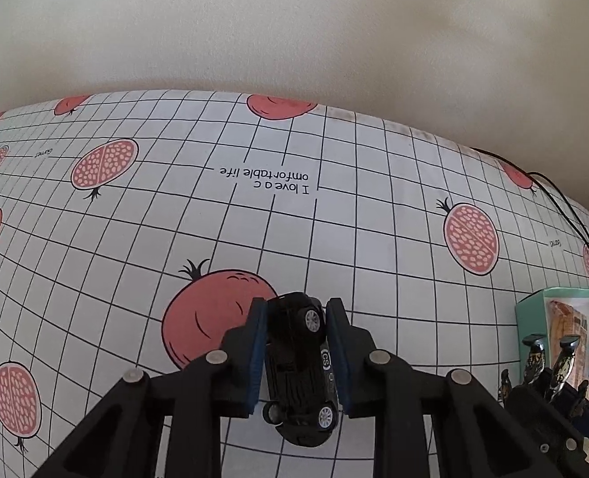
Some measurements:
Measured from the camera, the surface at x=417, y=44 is 223 millimetres away.
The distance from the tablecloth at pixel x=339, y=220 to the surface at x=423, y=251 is 63 millimetres.
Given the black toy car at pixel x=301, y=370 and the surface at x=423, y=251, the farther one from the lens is the surface at x=423, y=251.
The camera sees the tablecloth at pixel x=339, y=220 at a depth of 182 millimetres.
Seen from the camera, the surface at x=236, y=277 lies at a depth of 156 millimetres.
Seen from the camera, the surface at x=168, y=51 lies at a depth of 267 millimetres.
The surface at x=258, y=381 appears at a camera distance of 77 millimetres.
